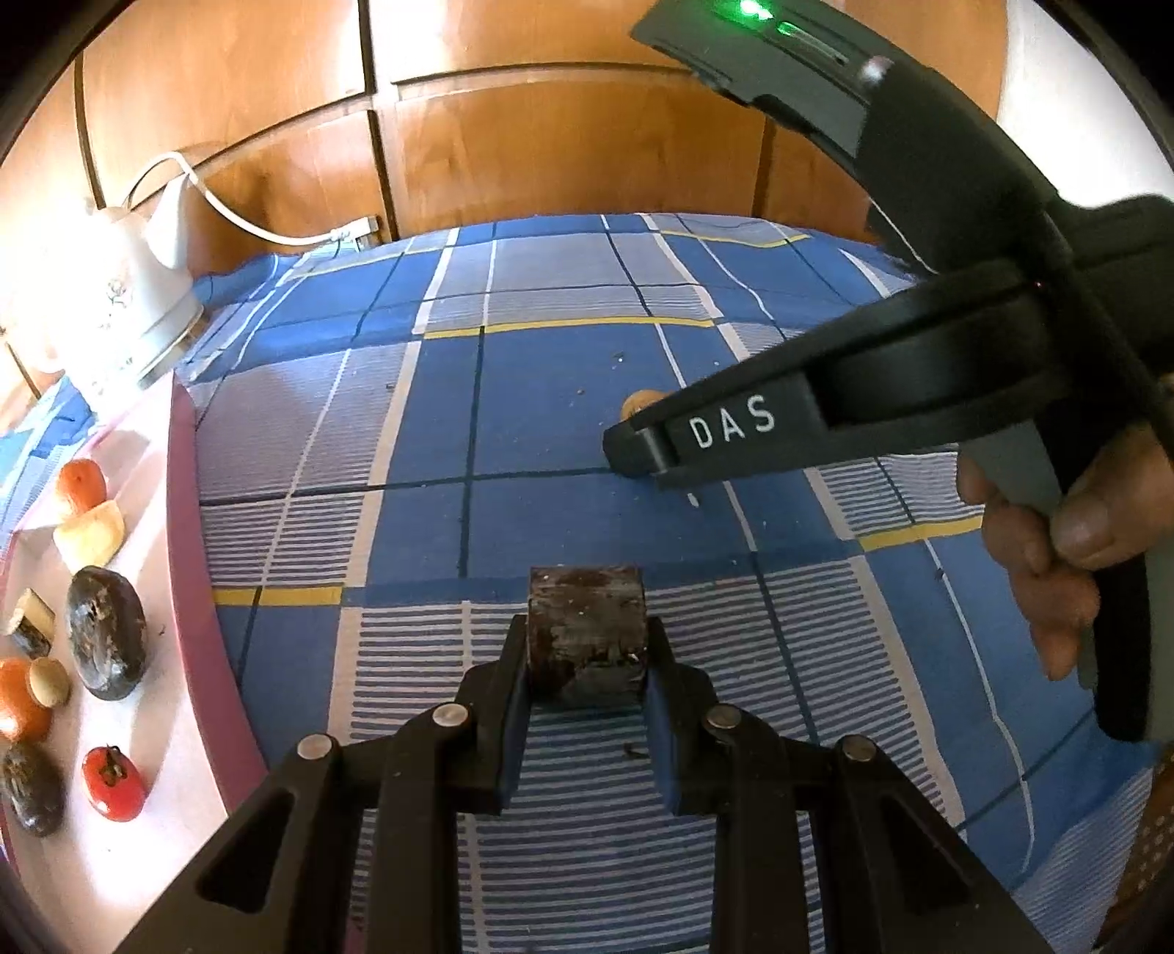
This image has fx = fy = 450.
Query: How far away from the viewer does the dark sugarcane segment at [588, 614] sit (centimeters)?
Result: 10.3
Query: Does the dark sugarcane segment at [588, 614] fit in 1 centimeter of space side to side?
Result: nope
